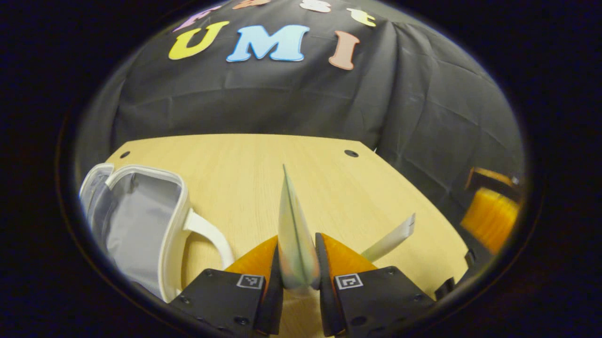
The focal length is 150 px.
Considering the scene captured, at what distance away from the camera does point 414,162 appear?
694 millimetres

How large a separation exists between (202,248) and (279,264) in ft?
0.663

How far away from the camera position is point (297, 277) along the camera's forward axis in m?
0.071

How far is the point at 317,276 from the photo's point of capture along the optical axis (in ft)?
0.233

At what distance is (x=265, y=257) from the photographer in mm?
93

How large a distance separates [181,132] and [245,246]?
0.790m

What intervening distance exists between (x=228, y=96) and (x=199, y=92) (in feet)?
0.550

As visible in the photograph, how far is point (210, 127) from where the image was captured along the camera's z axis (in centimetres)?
64.9

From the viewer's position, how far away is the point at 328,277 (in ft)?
0.224

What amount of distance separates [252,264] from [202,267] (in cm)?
18.0

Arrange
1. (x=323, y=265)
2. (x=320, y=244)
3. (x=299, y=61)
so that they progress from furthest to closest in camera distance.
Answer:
1. (x=299, y=61)
2. (x=320, y=244)
3. (x=323, y=265)

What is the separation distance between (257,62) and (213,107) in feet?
1.062

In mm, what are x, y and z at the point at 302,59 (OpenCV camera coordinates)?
(9, -588, 500)

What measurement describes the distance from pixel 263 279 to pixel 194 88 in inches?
33.02

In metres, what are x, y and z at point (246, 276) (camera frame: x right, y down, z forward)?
(-0.030, 0.065, 0.061)

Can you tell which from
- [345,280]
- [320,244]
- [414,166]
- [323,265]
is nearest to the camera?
[345,280]

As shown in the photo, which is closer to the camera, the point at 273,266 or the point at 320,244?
the point at 273,266

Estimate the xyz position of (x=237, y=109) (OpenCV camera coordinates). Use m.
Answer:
(-0.304, -0.352, 0.622)

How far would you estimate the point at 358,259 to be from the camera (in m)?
0.086

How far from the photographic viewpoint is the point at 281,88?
23.31 inches

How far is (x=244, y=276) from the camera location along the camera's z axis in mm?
60

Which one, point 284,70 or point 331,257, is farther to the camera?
point 284,70

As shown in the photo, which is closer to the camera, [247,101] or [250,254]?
[250,254]
